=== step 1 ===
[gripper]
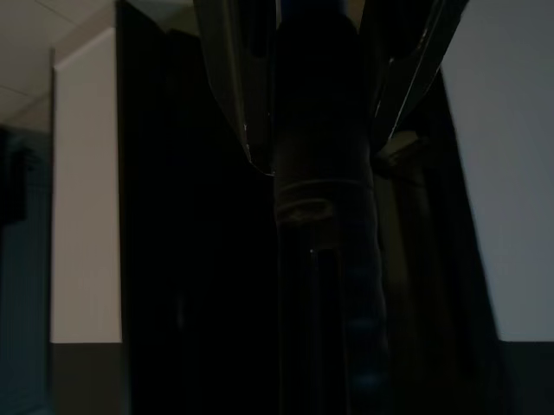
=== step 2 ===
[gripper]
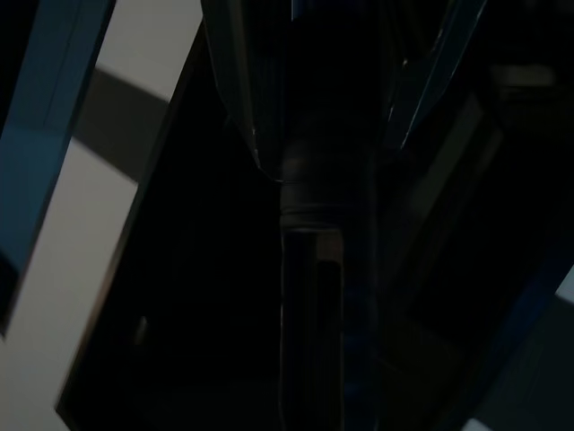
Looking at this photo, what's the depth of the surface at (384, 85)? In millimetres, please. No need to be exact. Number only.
72
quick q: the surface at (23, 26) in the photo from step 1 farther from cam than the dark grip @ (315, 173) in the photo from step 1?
Yep
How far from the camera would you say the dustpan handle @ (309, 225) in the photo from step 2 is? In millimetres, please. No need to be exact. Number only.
66
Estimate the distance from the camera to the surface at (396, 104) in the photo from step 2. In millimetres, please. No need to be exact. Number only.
71
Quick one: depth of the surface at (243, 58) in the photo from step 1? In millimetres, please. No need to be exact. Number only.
64
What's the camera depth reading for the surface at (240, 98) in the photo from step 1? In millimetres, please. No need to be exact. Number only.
70
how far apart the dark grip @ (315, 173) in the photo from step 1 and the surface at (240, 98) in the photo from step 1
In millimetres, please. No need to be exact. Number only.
21
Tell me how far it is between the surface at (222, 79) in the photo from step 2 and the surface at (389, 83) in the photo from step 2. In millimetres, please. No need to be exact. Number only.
32
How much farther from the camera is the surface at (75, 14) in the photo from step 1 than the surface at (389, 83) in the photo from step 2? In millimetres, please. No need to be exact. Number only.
744
